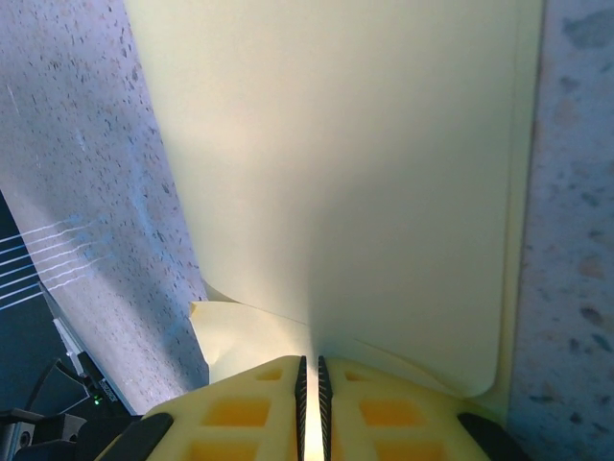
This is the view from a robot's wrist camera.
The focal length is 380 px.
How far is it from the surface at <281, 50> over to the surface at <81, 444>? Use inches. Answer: Around 6.1in.
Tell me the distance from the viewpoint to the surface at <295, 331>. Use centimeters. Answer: Around 9.7cm.
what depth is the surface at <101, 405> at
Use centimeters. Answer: Around 42.8cm.
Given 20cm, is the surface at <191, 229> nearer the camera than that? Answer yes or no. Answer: Yes.
